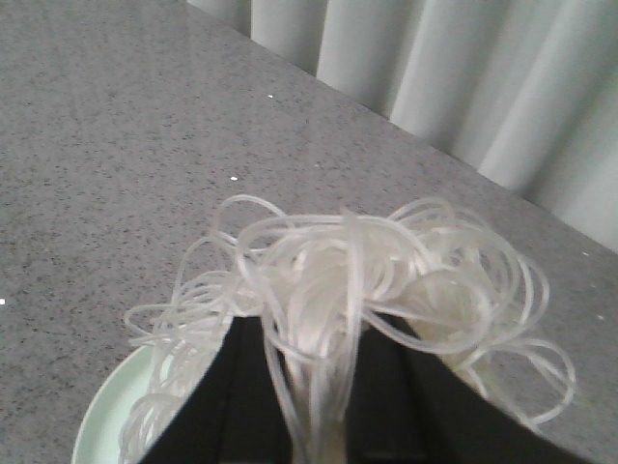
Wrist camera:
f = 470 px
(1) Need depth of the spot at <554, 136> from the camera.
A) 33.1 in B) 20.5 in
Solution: B
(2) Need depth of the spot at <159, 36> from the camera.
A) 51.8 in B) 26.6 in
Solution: B
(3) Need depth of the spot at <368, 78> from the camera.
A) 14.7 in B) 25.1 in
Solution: B
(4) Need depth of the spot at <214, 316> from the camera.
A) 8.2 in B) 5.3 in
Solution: A
